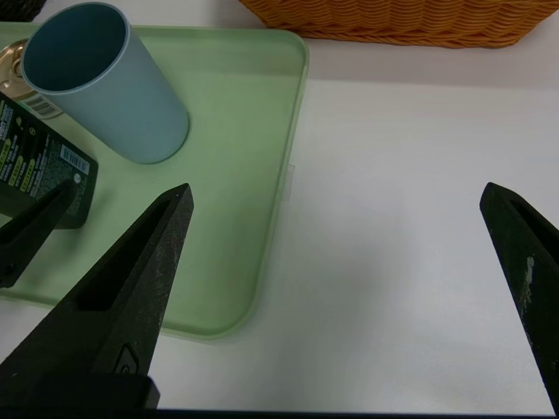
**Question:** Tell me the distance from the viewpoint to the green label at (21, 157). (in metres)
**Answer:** ~0.258 m.

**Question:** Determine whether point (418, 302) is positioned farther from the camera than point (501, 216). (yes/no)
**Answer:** Yes.

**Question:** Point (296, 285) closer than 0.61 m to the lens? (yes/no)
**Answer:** Yes.

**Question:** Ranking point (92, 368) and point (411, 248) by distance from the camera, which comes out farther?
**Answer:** Point (411, 248).

